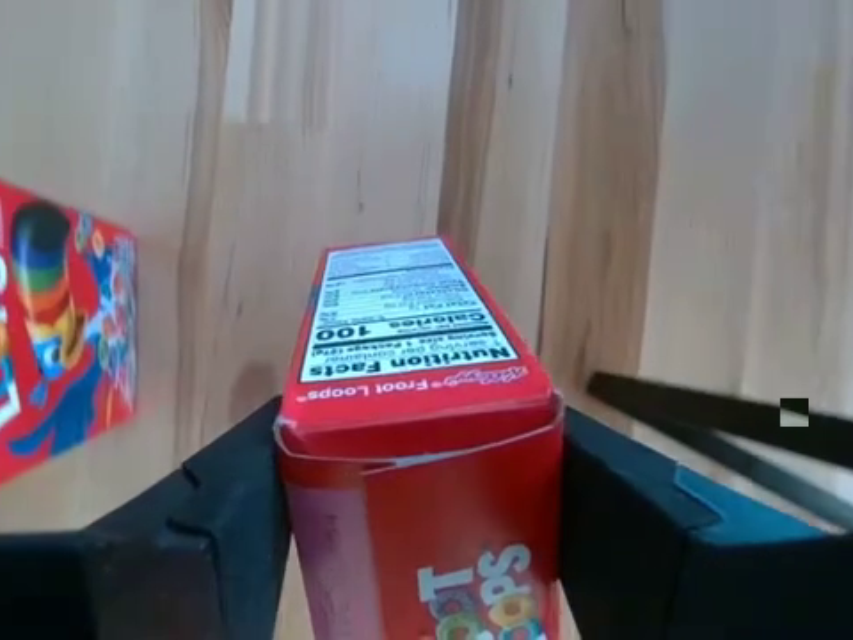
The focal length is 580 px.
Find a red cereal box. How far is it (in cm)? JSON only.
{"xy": [423, 447], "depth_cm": 8.1}
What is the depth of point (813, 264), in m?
0.235
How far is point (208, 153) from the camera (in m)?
0.223
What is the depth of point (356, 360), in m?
0.099
